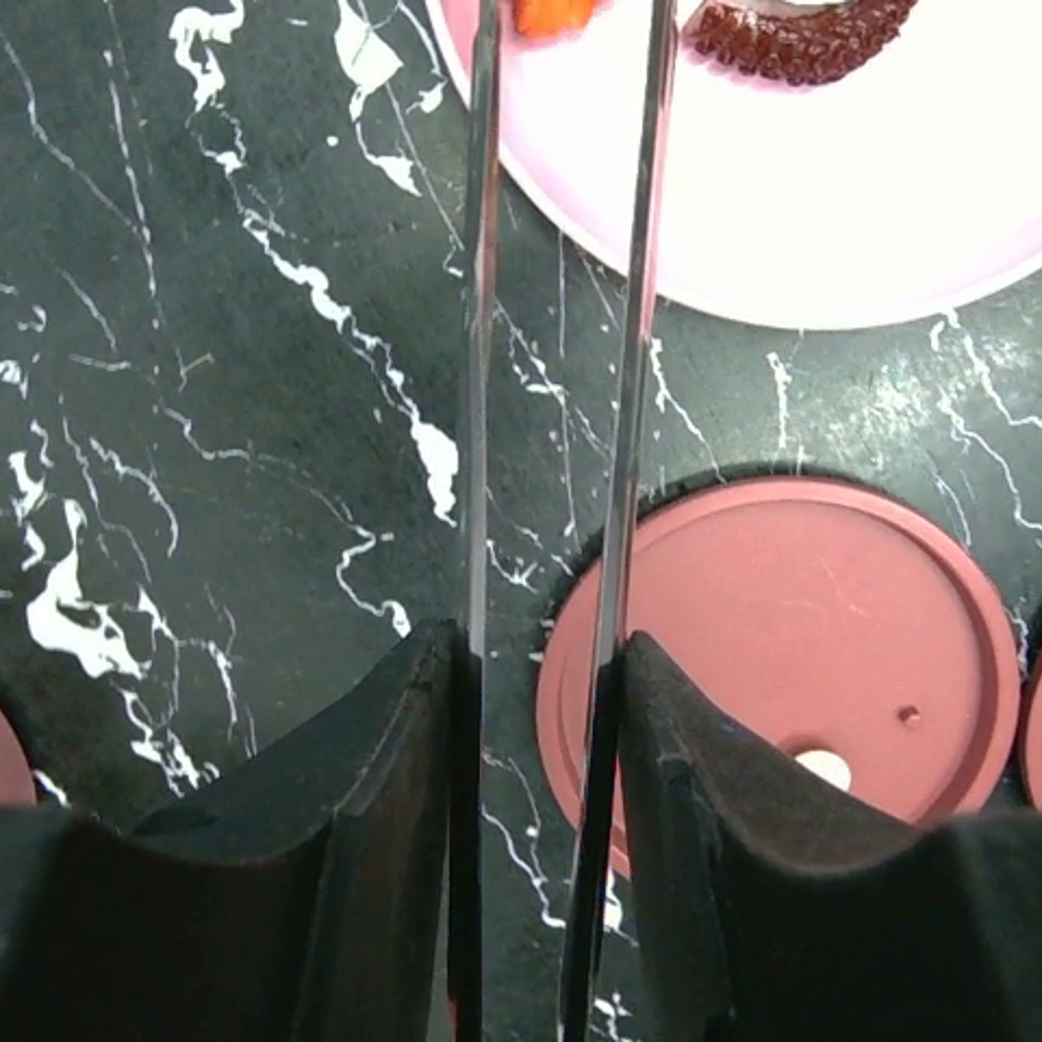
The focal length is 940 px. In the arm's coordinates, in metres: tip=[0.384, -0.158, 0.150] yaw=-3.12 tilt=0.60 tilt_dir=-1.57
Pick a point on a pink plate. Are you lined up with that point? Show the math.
Pink plate: pixel (875, 194)
Spot straight below the gripper: (536, 467)
Gap right in the image ≈ 0.089 m
Gap up in the image ≈ 0.075 m
Image right, in the arm's axes = (cos(yaw), sin(yaw)) = (cos(-3.12), sin(-3.12)) = (-1.000, -0.022)
Image up, in the arm's axes = (-sin(yaw), cos(yaw)) = (0.022, -1.000)
Move = gap right × image right + gap up × image up = 0.089 × (-1.000, -0.022) + 0.075 × (0.022, -1.000) = (-0.087, -0.077) m
Goal = tip + move = (0.384, -0.158) + (-0.087, -0.077) = (0.297, -0.235) m
Distance to move = √((-0.087)² + (-0.077)²) = 0.116 m
Lined up (within 0.02 m)? 0.116 ≥ 0.02, so no
